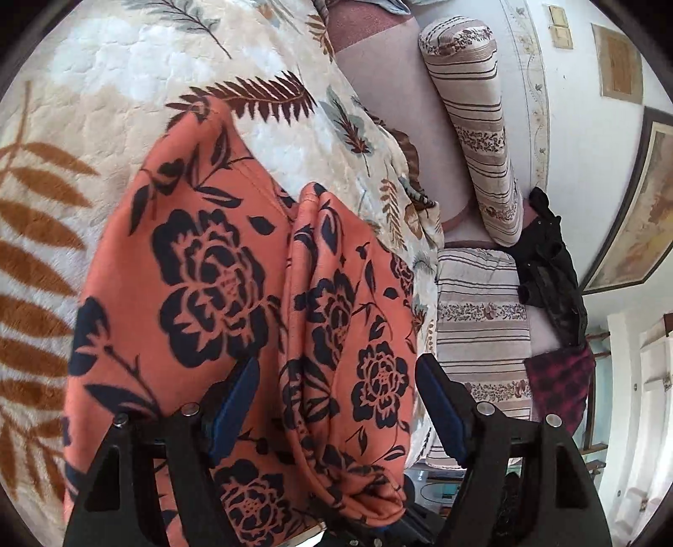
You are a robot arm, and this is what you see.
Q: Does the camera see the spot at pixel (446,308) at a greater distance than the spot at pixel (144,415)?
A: Yes.
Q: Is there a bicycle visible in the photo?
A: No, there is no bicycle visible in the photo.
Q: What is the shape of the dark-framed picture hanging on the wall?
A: Rectangular
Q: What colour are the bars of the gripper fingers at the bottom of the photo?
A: Black
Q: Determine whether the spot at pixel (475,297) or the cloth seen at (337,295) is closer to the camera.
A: The cloth seen at (337,295).
